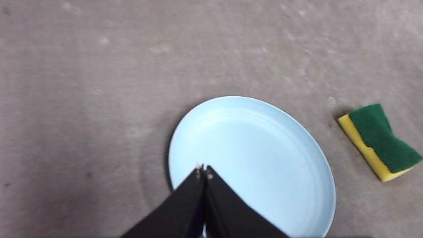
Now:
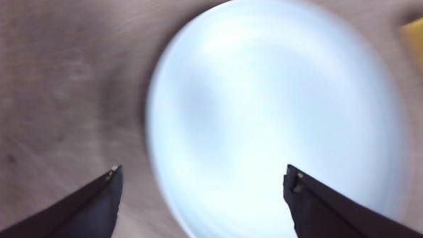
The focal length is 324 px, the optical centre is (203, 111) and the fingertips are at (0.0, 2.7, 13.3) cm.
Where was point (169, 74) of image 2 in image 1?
[182, 134]
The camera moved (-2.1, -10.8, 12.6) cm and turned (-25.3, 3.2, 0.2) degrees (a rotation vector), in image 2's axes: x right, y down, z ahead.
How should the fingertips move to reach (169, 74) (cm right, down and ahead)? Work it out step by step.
Match in image 1: (182, 134)
Lens distortion: small
Corrected for the turn = (182, 134) rotated by (25.3, -3.2, -0.2) degrees = (161, -15)
Shift in y = -15 − 74 = -89 px
Pixels from centre = -15 − 111 = -126 px
Depth = (focal length × move down − pixels from centre × move ahead) / shift = (324 × (-10.8) − (-126) × 12.6) / (-89) = (-3499.2 − (-1587.6)) / (-89) = -1911.6 / (-89) = 21.5 cm
Right of the camera = (x − centre x) × depth / focal length = (169 − 203) × 21.5 / 324 = -2.3 cm
Down from the camera = (y − centre y) × depth / focal length = (74 − 111) × 21.5 / 324 = -2.5 cm
Offset = (right, down, depth) − fingertips = (-2.3, -2.5, 21.5) − (0.0, 2.7, 13.3) = (-2.3, -5.2, 8.2) cm
Between the fingers? no
